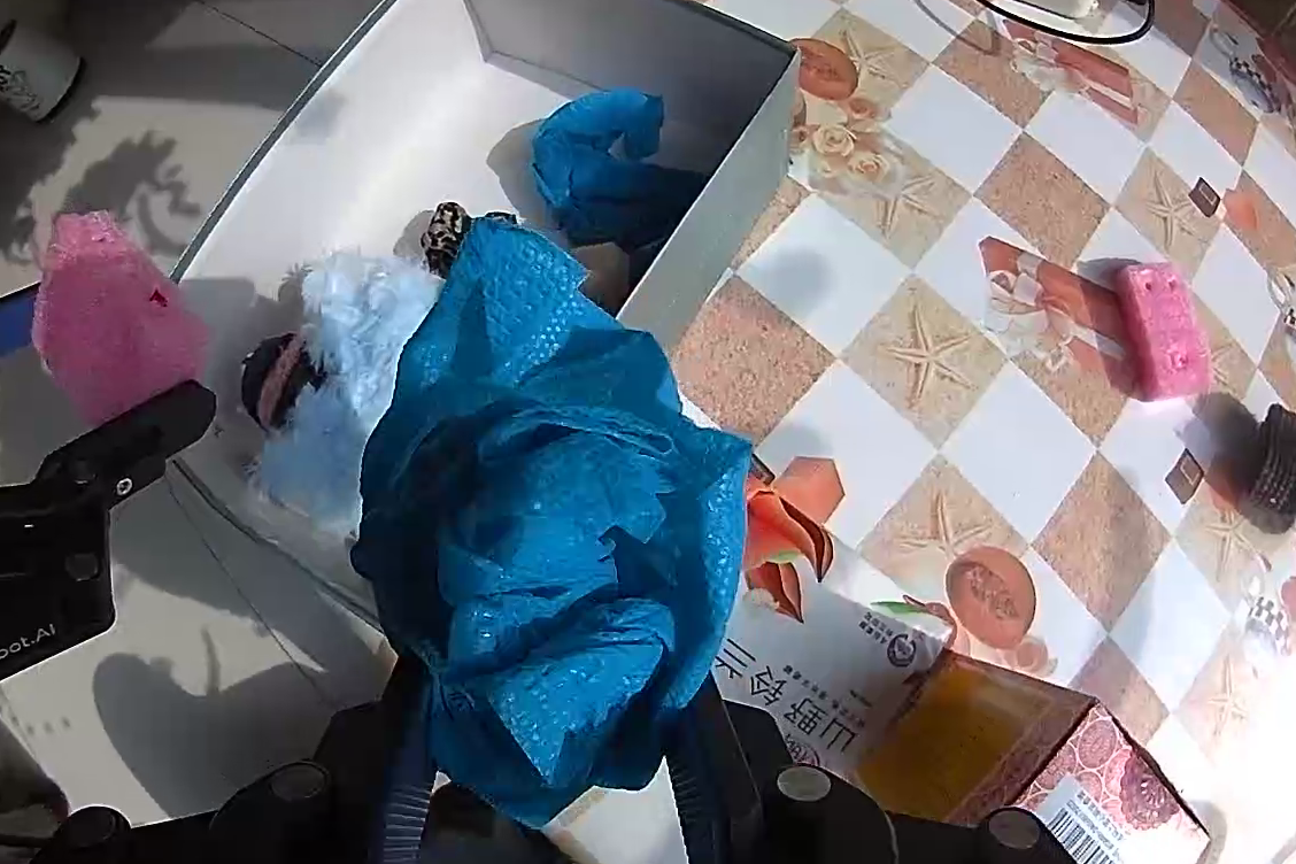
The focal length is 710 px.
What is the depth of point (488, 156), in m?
0.379
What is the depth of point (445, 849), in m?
0.410
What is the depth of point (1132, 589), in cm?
26.3
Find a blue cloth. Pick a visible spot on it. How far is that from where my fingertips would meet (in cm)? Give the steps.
Where the fingertips would meet: pixel (562, 661), depth ≈ 12.9 cm
Blue cloth: pixel (552, 530), depth ≈ 8.3 cm
Forward = object depth − fingertip depth = 8.3 − 12.9 = -4.6 cm
Right of the fingertips ≈ -0.2 cm
Down from the fingertips ≈ -2.9 cm
Distance = √(forward² + right² + down²) = √((-4.6)² + (-0.2)² + (-2.9)²) = 5.4 cm
